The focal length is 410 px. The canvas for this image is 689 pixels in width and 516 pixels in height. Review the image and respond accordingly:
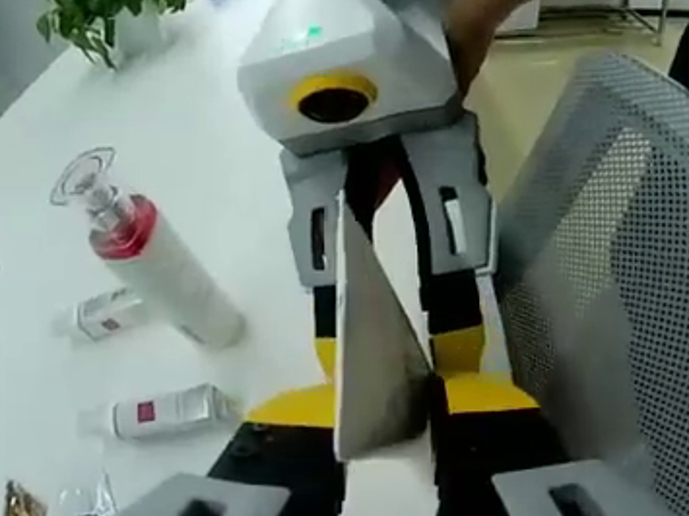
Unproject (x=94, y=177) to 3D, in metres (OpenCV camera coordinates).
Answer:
(-0.127, -0.035, 0.176)

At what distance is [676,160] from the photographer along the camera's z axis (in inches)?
5.89

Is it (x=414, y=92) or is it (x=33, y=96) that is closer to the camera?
(x=414, y=92)

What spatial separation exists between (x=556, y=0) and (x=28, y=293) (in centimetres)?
261.4

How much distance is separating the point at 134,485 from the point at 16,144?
0.82 meters

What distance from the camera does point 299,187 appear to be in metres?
0.18

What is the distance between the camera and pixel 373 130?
0.15 m

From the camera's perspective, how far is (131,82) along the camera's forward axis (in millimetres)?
666

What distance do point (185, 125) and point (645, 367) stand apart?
0.56m

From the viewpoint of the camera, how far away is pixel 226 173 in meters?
0.42

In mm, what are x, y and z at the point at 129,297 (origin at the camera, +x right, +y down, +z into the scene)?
(-178, 39, 307)

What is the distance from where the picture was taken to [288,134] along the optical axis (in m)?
0.15

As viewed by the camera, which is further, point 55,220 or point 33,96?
point 33,96

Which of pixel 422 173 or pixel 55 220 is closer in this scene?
pixel 422 173

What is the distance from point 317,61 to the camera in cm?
10.8

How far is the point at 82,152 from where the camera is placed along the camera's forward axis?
0.54 m

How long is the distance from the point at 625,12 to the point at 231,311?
2819mm

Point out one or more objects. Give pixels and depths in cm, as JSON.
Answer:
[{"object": "red-collared bottle", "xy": [152, 276], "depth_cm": 21.7}]
